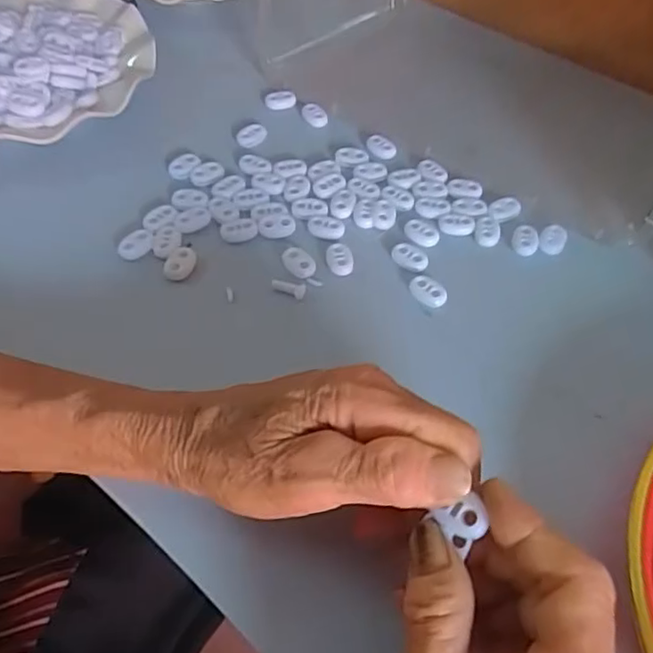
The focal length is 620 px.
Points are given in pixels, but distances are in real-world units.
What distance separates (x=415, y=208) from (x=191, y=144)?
158 millimetres

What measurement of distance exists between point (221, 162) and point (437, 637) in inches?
12.40

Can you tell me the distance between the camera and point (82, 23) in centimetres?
45.7

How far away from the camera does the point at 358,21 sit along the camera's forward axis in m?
0.482

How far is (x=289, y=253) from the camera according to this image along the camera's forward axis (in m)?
0.355

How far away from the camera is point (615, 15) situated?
0.446m

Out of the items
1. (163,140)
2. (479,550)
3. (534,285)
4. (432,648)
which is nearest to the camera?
(432,648)

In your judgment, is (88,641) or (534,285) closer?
(534,285)

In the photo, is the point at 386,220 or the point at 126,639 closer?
the point at 386,220

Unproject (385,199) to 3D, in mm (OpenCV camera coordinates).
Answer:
(37, -80, 383)

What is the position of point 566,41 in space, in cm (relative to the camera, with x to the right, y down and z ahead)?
(19.3, -22.9, 48.7)

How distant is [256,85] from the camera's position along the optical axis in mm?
475

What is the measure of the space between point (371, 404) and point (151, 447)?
0.088 m

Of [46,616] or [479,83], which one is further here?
[479,83]

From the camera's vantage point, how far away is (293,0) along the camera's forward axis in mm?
535

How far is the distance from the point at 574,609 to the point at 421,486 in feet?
0.183

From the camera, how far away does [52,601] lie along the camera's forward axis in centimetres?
41.9

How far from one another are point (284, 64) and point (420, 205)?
164 millimetres

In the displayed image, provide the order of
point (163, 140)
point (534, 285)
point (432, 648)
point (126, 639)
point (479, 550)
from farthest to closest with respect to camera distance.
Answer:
1. point (126, 639)
2. point (163, 140)
3. point (534, 285)
4. point (479, 550)
5. point (432, 648)

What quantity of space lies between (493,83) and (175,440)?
386mm

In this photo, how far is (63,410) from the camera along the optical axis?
252mm

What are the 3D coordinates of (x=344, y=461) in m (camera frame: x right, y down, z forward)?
(0.006, 0.045, 0.207)

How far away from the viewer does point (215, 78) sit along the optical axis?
475 millimetres
